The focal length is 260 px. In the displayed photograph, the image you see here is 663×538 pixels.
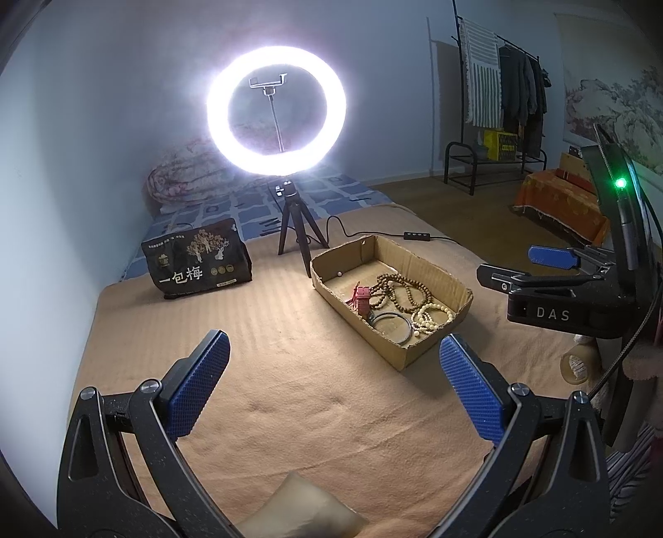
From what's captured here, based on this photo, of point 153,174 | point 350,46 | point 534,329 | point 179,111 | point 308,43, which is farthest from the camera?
point 350,46

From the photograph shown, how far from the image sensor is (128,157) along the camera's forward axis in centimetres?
80.5

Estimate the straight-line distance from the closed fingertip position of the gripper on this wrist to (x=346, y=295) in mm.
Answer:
341

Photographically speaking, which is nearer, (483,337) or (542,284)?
(542,284)

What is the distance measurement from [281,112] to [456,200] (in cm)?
162.0

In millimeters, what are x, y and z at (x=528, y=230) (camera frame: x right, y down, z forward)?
(1223, -189, 1243)

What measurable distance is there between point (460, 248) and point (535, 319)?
515mm

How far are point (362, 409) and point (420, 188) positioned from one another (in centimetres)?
193.4

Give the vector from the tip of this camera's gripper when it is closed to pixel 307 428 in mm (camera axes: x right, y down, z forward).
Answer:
(-32, 178, 143)

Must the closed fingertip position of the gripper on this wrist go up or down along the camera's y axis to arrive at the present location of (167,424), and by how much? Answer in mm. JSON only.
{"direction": "down", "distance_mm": 18}

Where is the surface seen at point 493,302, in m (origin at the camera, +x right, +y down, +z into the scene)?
(0.310, 0.080, 0.417)

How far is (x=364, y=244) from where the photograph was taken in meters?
0.53

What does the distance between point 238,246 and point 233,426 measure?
351 mm

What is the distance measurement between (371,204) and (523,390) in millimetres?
844

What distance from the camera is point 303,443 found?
0.838 ft

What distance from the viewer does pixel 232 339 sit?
406 millimetres

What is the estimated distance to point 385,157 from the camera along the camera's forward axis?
1.94 m

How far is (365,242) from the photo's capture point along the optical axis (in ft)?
1.75

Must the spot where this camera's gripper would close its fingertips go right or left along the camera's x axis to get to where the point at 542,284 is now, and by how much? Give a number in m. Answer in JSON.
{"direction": "right", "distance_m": 0.130}

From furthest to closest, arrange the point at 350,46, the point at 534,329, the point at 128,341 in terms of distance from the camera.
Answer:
the point at 350,46
the point at 128,341
the point at 534,329

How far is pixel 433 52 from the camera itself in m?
1.52

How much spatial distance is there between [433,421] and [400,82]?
7.038 feet

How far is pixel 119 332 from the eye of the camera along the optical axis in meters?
0.41

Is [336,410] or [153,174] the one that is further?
[153,174]

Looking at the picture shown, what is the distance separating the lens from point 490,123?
5.268 ft

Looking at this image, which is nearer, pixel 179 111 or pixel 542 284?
pixel 542 284

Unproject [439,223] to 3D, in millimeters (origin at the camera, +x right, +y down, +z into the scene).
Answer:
(634, -224, 1413)
